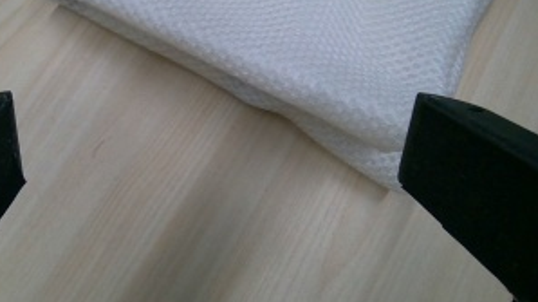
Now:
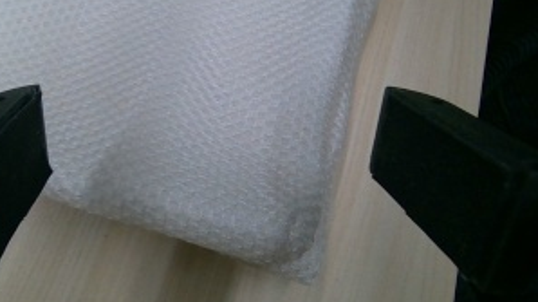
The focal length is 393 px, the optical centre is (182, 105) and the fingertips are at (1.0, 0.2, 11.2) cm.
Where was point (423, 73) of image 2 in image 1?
[530, 58]
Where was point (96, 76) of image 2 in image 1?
out of view
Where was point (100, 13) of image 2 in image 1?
out of view
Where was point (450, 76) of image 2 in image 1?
out of view
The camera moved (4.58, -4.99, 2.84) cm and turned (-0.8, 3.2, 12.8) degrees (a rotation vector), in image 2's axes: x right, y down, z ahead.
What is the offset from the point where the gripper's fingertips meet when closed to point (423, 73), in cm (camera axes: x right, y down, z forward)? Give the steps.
In image 1: (530, 58)
Lens distortion: small
Corrected for the turn = (530, 58) rotated by (0.8, -3.2, -12.8) degrees = (475, -16)
Shift in y = -16 - 73 = -89 px
Pixels from centre = -16 - 105 = -121 px
Depth = (focal length * move down - pixels from centre * move ahead) / shift = (393 * (-4.99) - (-121) * 2.84) / (-89) = (-1961.07 - (-343.64)) / (-89) = -1617.43 / (-89) = 18.2 cm
Right of the camera = (x - centre x) * depth / focal length = (423 - 182) * 18.2 / 393 = 11.2 cm
Down from the camera = (y - centre y) * depth / focal length = (73 - 105) * 18.2 / 393 = -1.5 cm
From the fingertips = (right, down, depth) - fingertips = (11.2, -1.5, 18.2) - (1.0, 0.2, 11.2) = (10.2, -1.7, 7.0) cm
Between the fingers? no
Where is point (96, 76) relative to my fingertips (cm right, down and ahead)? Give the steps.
In image 1: out of view, so can't triangulate
Estimated depth ≈ 16.0 cm
Right of the camera = (x - centre x) * depth / focal length = (96 - 182) * 16.0 / 393 = -3.5 cm
Down from the camera = (y - centre y) * depth / focal length = (76 - 105) * 16.0 / 393 = -1.2 cm
From the fingertips = (right, down, depth) - fingertips = (-3.5, -1.2, 16.0) - (1.0, 0.2, 11.2) = (-4.5, -1.4, 4.8) cm
Between the fingers? no
